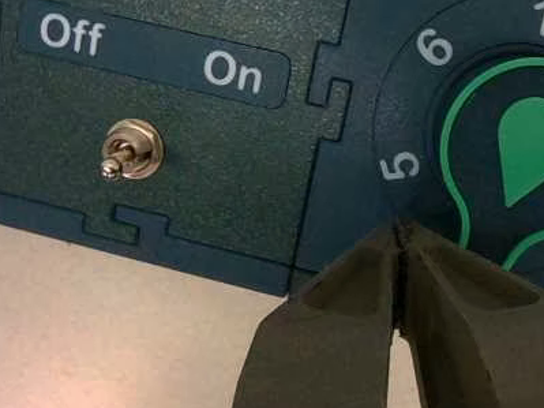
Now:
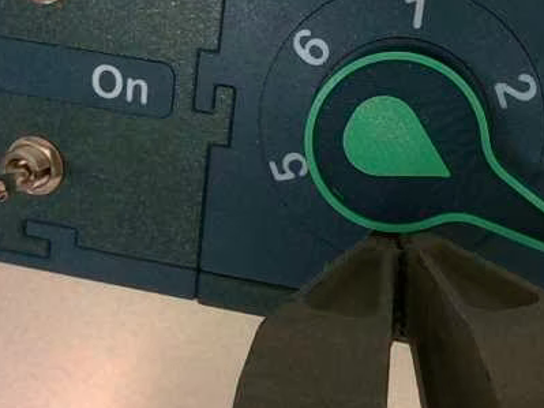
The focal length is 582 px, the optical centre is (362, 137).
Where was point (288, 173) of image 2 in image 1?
[398, 173]
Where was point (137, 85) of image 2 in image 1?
[250, 73]
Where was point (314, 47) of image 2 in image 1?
[437, 47]
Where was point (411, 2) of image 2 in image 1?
[539, 9]
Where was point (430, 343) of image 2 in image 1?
on the gripper
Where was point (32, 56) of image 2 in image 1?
[144, 37]
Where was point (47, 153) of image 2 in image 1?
[149, 137]
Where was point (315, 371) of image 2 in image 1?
on the gripper
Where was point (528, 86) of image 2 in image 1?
out of view
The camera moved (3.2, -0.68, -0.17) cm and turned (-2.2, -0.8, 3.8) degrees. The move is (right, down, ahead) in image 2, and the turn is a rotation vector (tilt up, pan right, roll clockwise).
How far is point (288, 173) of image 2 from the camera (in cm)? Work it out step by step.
Same point in image 1: (398, 173)
Lens distortion: small
Without the rotation = (398, 173) rotated by (2.2, 0.8, -3.8) degrees = (408, 148)
Parallax in x = 408 - 288 = 120 px
Pixels from centre = 408 - 362 = 46 px
Depth = (focal length · move right - pixels from centre · move ahead) / parallax = (582 · 3.2 - 46 · (-0.17)) / 120 = (1862.4 - (-7.82)) / 120 = 1870.22 / 120 = 15.6 cm
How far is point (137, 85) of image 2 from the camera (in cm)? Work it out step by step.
Same point in image 1: (250, 73)
Lens distortion: small
Without the rotation = (250, 73) rotated by (2.2, 0.8, -3.8) degrees = (253, 58)
Parallax in x = 253 - 137 = 116 px
Pixels from centre = 253 - 362 = -109 px
Depth = (focal length · move right - pixels from centre · move ahead) / parallax = (582 · 3.2 - (-109) · (-0.17)) / 116 = (1862.4 - 18.53) / 116 = 1843.87 / 116 = 15.9 cm
